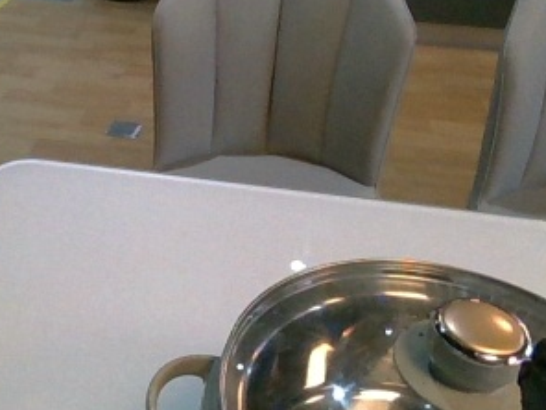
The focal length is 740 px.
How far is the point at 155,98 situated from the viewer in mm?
1424

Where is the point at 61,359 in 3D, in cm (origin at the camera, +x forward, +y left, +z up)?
(58.1, 17.2, -12.6)

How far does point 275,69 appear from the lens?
4.874 ft

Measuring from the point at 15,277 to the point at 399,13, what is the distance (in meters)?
0.897

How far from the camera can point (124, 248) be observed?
72.3 cm

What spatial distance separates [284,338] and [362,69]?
1.033 meters

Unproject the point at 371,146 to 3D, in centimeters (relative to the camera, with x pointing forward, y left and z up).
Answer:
(144.7, -18.1, 11.0)

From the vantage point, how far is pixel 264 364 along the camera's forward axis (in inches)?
16.40

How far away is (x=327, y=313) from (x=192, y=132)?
1.066m

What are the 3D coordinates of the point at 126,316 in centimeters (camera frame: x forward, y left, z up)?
(63.9, 12.9, -9.9)

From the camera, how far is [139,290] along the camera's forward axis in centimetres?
67.1

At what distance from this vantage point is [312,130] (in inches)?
59.97

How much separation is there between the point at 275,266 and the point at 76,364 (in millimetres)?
230

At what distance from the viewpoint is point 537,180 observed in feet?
5.012

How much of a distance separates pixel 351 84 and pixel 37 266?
0.881m

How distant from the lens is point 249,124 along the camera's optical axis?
1.533 meters

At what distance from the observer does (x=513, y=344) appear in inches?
13.73

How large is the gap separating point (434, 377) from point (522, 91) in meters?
1.112
